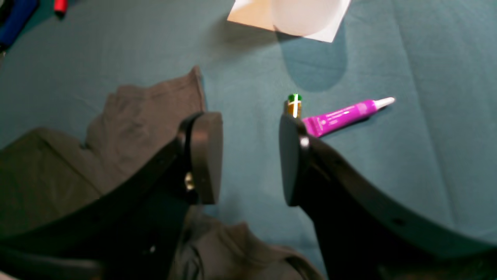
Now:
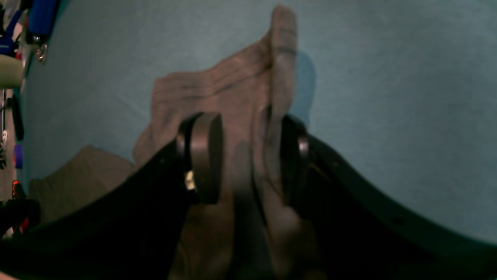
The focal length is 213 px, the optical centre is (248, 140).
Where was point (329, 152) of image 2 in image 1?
on the gripper
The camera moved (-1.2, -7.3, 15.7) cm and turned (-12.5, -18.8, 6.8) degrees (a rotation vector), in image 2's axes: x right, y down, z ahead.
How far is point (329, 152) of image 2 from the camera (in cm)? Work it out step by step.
Same point in image 1: it moves with the camera, so can't triangulate
Estimated depth: about 8.2 cm
